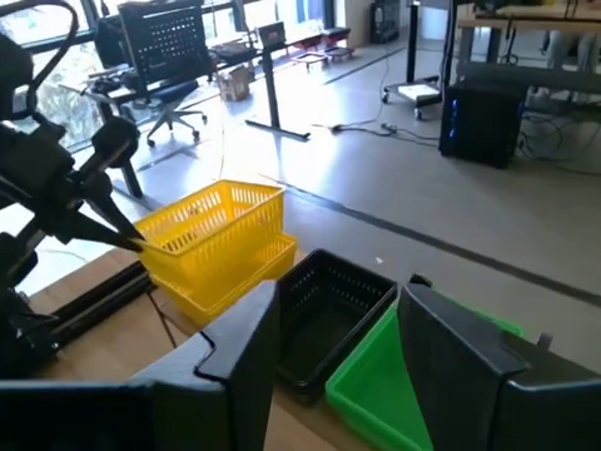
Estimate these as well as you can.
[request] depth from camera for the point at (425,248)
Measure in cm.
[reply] approximately 207.9 cm
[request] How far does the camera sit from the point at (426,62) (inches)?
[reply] approximately 178.7 in
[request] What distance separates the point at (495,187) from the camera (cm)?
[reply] approximately 247.9 cm
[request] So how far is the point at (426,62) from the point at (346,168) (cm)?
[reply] approximately 245.1 cm
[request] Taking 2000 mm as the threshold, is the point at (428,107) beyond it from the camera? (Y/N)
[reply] Y
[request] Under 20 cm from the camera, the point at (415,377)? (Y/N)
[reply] Y
